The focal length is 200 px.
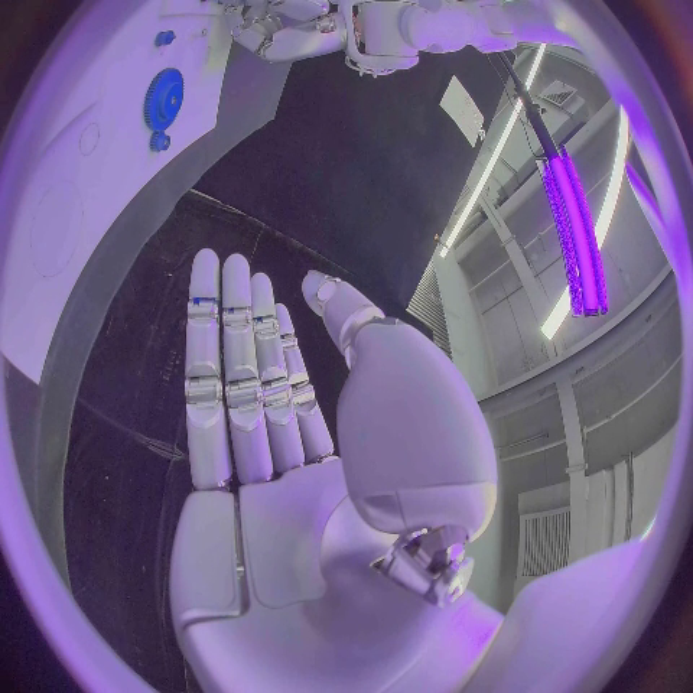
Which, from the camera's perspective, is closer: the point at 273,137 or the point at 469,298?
the point at 273,137

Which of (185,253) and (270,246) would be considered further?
(270,246)

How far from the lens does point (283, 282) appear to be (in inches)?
31.53

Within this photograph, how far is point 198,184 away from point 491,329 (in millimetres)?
3440

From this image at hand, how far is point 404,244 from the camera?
0.972 m

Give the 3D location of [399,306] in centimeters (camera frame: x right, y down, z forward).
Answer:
(36.9, -19.3, 115.7)

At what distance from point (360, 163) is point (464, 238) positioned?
3.020 meters

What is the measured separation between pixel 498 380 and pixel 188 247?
10.996 feet

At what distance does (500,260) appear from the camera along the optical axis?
2239 millimetres

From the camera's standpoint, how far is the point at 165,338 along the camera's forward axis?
20.23 inches

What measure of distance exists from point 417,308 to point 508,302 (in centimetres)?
193.2

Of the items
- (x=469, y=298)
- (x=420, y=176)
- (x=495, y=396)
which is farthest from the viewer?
(x=469, y=298)

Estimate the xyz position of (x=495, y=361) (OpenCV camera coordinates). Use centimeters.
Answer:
(226.6, 18.1, 228.3)

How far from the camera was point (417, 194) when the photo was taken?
32.80 inches

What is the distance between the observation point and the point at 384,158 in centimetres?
72.5

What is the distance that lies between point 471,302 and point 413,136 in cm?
250.7

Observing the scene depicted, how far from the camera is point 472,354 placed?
6.540ft

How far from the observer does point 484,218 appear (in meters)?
2.380

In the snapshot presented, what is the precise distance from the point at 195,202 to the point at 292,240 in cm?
50.3

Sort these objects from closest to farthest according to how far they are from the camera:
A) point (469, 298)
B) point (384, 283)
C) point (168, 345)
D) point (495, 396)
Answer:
point (168, 345) < point (384, 283) < point (495, 396) < point (469, 298)

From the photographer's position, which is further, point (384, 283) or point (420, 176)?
point (384, 283)

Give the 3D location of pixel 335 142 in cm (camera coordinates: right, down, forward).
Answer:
(-1.5, -70.2, 66.4)

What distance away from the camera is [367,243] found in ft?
3.065
